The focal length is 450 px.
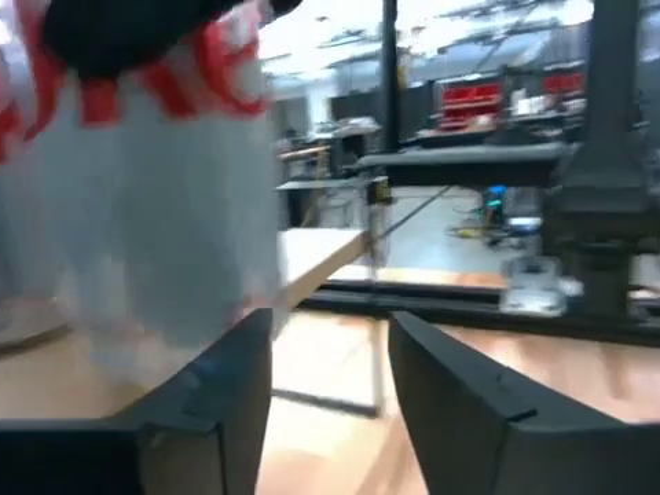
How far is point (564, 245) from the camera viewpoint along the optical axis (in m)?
0.449

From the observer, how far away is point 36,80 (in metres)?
0.098

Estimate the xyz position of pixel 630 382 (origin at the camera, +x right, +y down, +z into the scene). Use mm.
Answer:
(235, 107, 367)

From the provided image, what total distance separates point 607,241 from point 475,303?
0.141m

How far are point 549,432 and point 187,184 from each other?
0.295ft

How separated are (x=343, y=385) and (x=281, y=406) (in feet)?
0.189

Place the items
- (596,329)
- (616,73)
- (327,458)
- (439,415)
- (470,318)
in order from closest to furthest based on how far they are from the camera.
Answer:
(439,415) → (327,458) → (616,73) → (596,329) → (470,318)

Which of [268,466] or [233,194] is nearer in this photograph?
[233,194]

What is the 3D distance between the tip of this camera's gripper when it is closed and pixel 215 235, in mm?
38

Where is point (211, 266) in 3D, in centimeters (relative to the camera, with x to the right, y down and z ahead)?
(-3.2, 0.5, 11.6)

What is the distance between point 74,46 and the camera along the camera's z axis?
87 mm

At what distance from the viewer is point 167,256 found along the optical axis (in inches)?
4.50

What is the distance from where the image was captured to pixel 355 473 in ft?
0.946

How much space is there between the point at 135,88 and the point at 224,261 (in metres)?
0.047

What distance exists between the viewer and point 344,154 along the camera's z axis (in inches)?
188.35

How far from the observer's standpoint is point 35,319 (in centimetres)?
15.9

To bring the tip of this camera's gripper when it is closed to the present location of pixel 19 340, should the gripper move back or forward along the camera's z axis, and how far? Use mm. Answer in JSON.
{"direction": "forward", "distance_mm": 47}

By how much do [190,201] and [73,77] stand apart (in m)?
0.038

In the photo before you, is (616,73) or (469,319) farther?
(469,319)

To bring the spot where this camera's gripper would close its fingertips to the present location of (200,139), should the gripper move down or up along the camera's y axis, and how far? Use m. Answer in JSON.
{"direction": "up", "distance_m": 0.046}

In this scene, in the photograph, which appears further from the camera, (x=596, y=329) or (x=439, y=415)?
(x=596, y=329)

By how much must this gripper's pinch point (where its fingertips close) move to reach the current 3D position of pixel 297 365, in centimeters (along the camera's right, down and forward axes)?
(-3.2, 9.3, 31.5)

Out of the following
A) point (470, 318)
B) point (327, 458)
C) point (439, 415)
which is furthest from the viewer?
point (470, 318)

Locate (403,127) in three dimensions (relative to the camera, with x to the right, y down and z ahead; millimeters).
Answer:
(160, -265, 1001)

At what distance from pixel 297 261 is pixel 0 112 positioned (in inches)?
6.05

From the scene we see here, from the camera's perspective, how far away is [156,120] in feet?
0.336

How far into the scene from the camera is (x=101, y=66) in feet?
0.294
